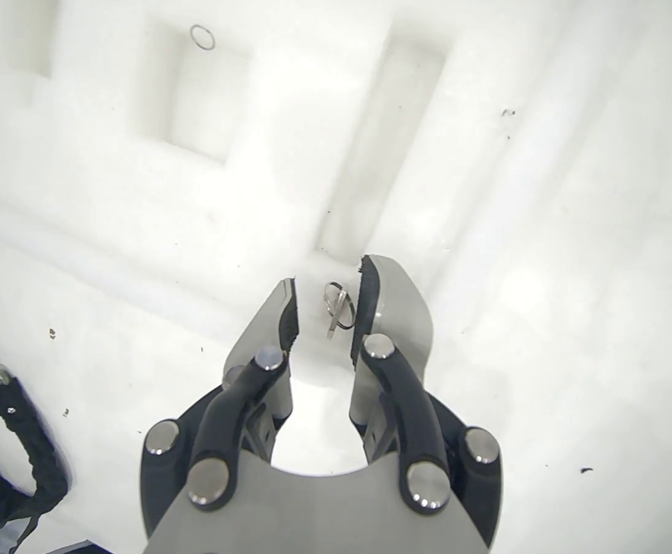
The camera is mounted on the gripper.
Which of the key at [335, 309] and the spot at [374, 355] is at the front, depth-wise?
The spot at [374, 355] is closer to the camera.
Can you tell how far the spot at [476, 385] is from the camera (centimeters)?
That's 17.4 centimeters.
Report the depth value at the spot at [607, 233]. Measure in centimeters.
Looks like 13.9 centimeters.
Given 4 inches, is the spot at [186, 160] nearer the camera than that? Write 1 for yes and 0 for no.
0
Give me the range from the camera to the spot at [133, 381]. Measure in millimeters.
It's about 216 millimeters away.
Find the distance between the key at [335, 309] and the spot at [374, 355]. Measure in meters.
Somewhere around 0.084 meters.
